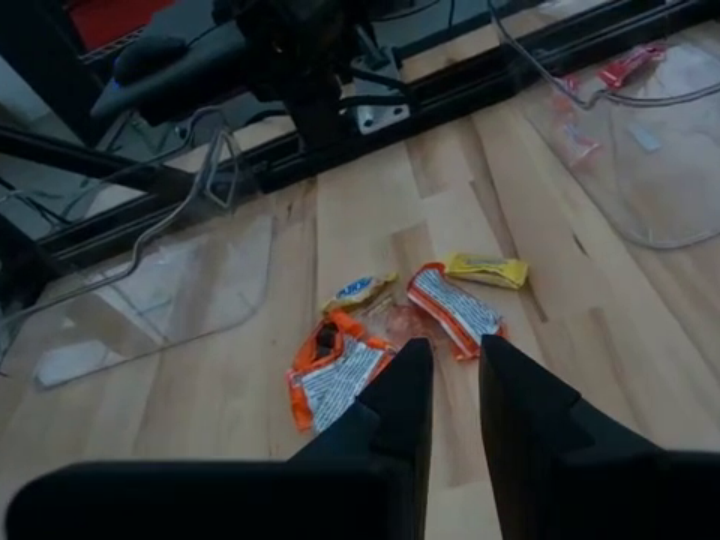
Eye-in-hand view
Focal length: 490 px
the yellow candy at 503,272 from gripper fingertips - 20.1 centimeters.
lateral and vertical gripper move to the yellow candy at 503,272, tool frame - Right: 5.6 centimeters and down: 5.0 centimeters.
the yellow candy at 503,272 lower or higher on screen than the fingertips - Higher.
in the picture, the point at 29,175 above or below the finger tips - Above.
